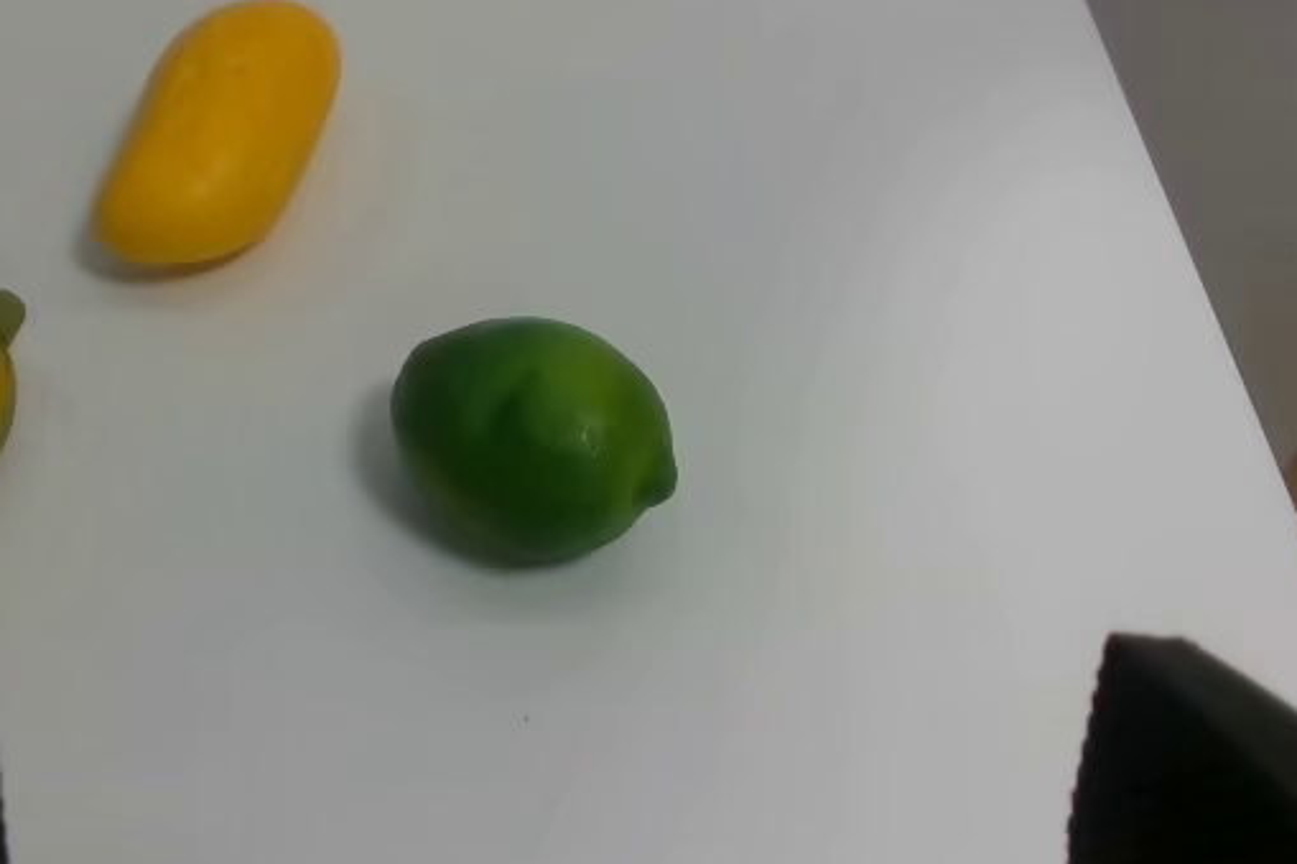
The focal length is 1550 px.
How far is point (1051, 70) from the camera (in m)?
0.630
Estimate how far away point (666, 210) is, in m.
0.566
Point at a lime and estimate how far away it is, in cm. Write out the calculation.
Position in the image: (536, 439)
Endpoints: (414, 477), (659, 395)
Size in pixels = sqrt((659 - 414)^2 + (477 - 395)^2) = 258 px
True size: about 7.3 cm
Distance = focal length * true size / size in pixels = 1550 * 7.3 / 258 = 43.9 cm
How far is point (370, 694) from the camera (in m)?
0.433
